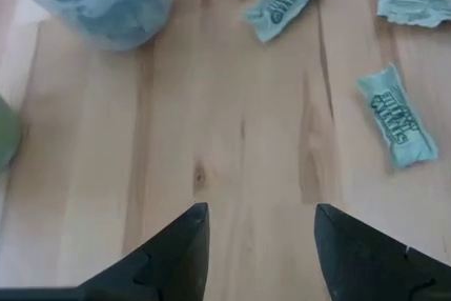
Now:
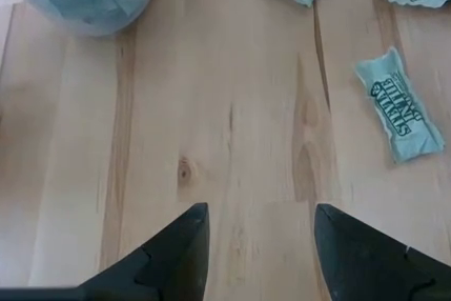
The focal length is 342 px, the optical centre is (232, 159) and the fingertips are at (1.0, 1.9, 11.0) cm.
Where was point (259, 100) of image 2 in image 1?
[268, 111]
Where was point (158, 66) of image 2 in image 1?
[175, 79]
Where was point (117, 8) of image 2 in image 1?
[137, 26]
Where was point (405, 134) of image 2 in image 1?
[402, 142]
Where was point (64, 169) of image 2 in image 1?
[88, 175]
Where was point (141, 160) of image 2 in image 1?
[159, 165]
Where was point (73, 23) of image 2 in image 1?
[97, 39]
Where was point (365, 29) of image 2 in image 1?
[366, 47]
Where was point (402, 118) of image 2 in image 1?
[400, 128]
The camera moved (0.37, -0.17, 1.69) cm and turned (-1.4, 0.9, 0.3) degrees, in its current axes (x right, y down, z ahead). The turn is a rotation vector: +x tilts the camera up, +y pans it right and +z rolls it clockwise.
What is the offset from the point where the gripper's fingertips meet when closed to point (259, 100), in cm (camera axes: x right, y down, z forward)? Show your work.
In image 1: (268, 111)
Lens distortion: small
Without the rotation = (268, 111) rotated by (1.4, -0.9, -0.3) degrees = (262, 102)
Parallax in x = 262 - 259 = 3 px, too small to triangulate
Depth: about 19.8 cm
Right of the camera = (x - centre x) * depth / focal length = (259 - 232) * 19.8 / 342 = 1.6 cm
Down from the camera = (y - centre y) * depth / focal length = (100 - 159) * 19.8 / 342 = -3.4 cm
From the fingertips = (right, down, depth) - fingertips = (1.6, -3.4, 19.8) - (1.0, 1.9, 11.0) = (0.6, -5.3, 8.8) cm
Would closing now pinch that exact spot? no
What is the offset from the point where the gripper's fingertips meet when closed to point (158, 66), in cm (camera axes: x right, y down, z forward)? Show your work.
In image 1: (175, 79)
Lens distortion: small
Without the rotation = (175, 79) rotated by (1.4, -0.9, -0.3) degrees = (169, 70)
Parallax in x = 169 - 158 = 11 px
Pixels from centre = 169 - 232 = -63 px
Depth = (focal length * move right - pixels from centre * move ahead) / parallax = (342 * 0.37 - (-63) * 1.69) / 11 = (126.54 - (-106.47)) / 11 = 233.01 / 11 = 21.2 cm
Right of the camera = (x - centre x) * depth / focal length = (158 - 232) * 21.2 / 342 = -4.6 cm
Down from the camera = (y - centre y) * depth / focal length = (66 - 159) * 21.2 / 342 = -5.8 cm
From the fingertips = (right, down, depth) - fingertips = (-4.6, -5.8, 21.2) - (1.0, 1.9, 11.0) = (-5.6, -7.7, 10.2) cm
Would closing now pinch that exact spot? no
